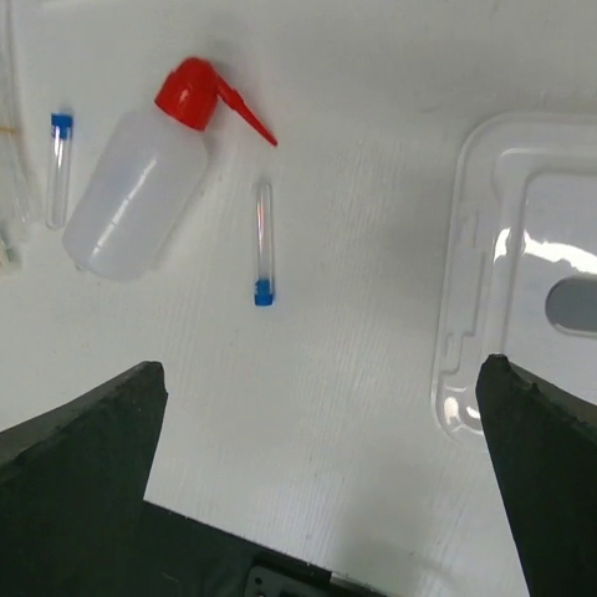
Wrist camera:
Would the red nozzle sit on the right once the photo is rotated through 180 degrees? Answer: yes
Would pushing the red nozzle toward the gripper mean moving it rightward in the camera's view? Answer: yes
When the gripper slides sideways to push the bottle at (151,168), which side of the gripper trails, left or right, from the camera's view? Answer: right
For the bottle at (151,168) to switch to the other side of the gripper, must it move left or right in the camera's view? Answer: right
